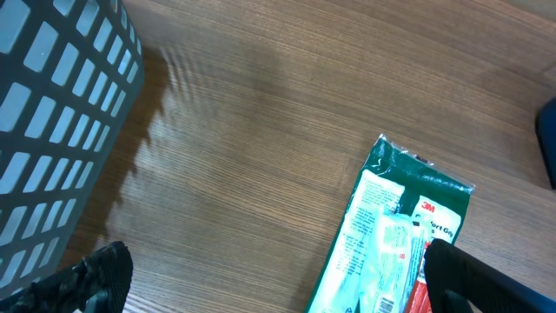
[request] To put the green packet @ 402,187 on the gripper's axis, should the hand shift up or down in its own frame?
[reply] down
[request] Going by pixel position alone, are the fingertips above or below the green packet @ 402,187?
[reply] below
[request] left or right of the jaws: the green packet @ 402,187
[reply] right
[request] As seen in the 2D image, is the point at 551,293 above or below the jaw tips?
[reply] below
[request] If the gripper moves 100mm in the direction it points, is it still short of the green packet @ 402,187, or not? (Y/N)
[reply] Y
